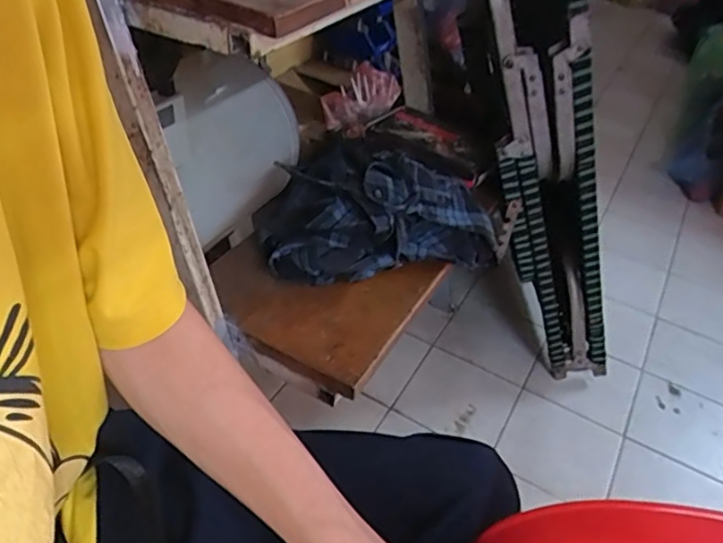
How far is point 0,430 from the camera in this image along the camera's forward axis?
0.880 feet

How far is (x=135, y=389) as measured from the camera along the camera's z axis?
14.10 inches

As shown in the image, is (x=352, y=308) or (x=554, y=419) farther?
(x=554, y=419)

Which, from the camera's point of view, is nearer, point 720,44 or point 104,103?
point 104,103

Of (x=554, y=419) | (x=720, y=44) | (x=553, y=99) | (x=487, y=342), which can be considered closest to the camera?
(x=553, y=99)

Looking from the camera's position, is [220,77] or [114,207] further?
[220,77]

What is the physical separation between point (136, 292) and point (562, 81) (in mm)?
723

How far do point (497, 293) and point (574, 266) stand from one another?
0.475 metres

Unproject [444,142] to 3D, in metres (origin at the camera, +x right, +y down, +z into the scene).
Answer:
(0.148, -0.231, 1.087)

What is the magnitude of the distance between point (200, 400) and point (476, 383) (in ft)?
3.239

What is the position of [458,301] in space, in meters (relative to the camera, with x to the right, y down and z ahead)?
(0.230, 0.071, 1.439)

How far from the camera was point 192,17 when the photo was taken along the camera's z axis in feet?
1.677

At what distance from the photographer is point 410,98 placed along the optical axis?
46.53 inches

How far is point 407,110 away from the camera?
3.867 ft

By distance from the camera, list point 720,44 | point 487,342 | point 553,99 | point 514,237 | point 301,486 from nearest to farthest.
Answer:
point 301,486
point 553,99
point 514,237
point 487,342
point 720,44

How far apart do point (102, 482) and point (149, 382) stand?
0.138 metres

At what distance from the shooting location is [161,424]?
1.189 feet

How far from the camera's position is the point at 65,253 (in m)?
0.300

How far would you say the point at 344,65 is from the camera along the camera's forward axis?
1970 mm

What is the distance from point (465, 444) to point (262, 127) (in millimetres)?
915

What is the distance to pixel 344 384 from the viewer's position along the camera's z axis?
2.237 ft

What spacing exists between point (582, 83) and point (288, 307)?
51.3 centimetres

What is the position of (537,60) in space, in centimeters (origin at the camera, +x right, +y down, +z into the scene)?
(25.0, -30.1, 87.0)
